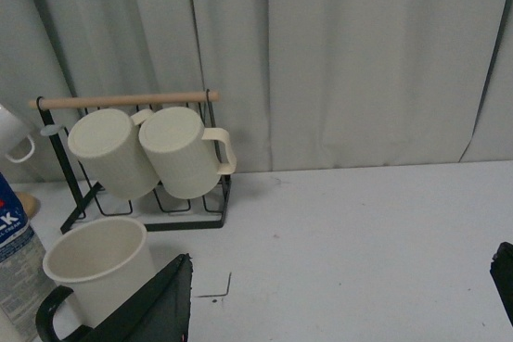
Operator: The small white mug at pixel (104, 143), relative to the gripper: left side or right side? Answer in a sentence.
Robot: With the gripper as reference, the small white mug at pixel (104, 143) sits to the left.
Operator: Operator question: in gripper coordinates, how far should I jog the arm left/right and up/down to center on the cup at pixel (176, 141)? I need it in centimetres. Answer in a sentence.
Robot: The alignment correction needed for the cup at pixel (176, 141) in the end effector's frame is 14.5 cm to the left and 10.8 cm down.
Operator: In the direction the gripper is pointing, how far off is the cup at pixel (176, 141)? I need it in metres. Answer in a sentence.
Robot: The approach depth from the fingertips to the cup at pixel (176, 141) is about 0.303 m.
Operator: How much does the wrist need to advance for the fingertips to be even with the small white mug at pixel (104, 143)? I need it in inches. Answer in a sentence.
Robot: Projected onto the approach axis, the distance from the fingertips to the small white mug at pixel (104, 143) comes to 11.8 in.
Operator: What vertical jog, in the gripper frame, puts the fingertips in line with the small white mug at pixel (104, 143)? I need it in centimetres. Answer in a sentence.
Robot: The gripper's vertical error to the small white mug at pixel (104, 143), expressed in its own frame, is 10.8 cm down.
